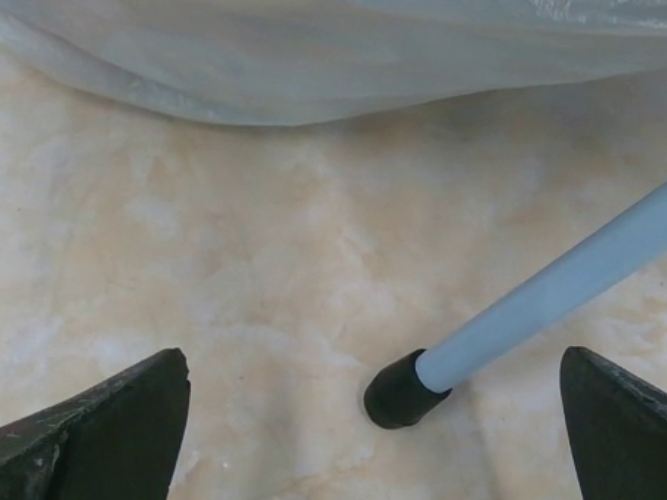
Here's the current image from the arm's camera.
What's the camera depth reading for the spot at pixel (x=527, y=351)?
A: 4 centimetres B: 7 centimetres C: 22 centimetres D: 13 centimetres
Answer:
C
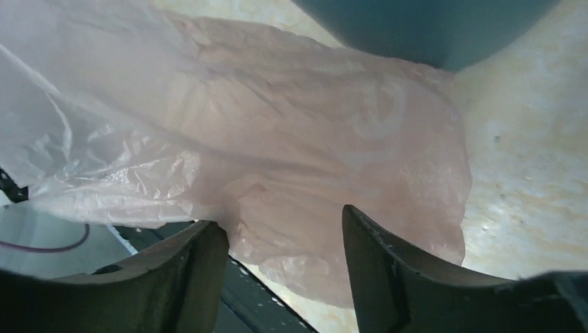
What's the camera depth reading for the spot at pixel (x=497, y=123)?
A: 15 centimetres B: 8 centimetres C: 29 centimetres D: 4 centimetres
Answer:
C
